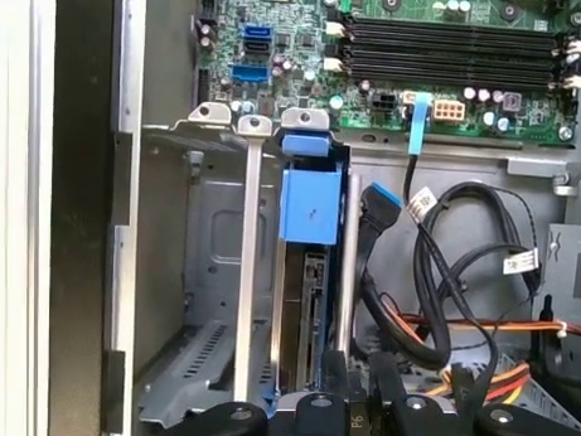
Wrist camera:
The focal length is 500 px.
Prompt: What distance separates pixel (197, 333) from the camera?
Response: 31.2 cm

Prompt: What distance separates the drive cage at pixel (189, 301) from the camera?
Response: 34.5 cm

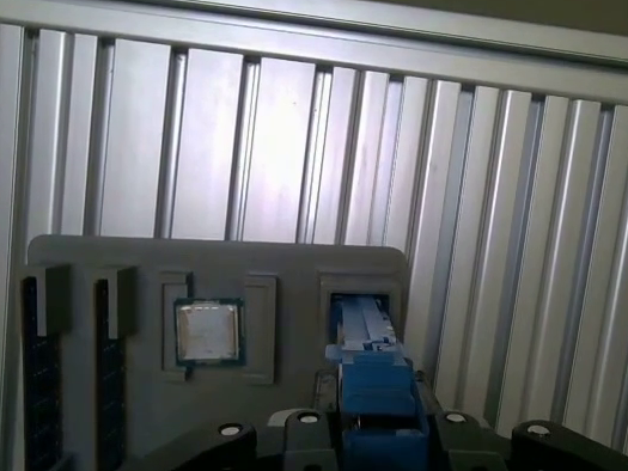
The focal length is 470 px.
Prompt: What distance separates pixel (68, 309) from the camera?
Response: 25.6 cm

Prompt: What distance separates the tray at pixel (275, 263) from the camera?
Response: 25.7 cm

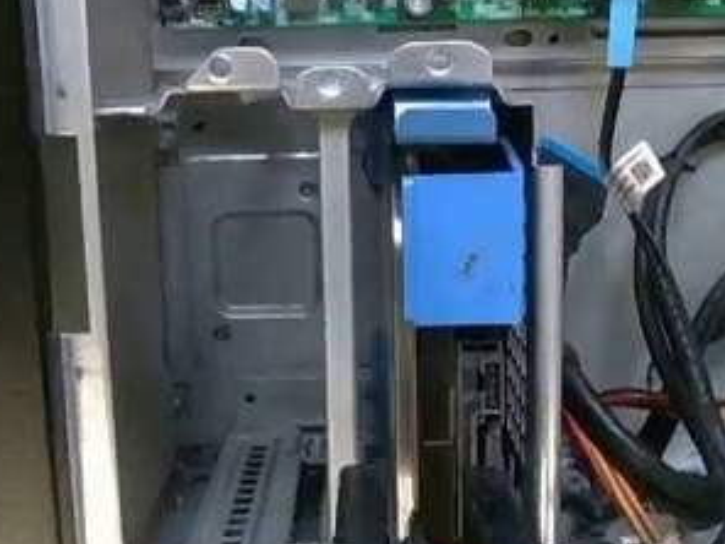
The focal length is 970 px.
Prompt: What distance separates pixel (204, 358) from the camera?
Response: 32.9 cm

Prompt: What distance separates pixel (219, 219) from the camera?
Response: 32.2 cm

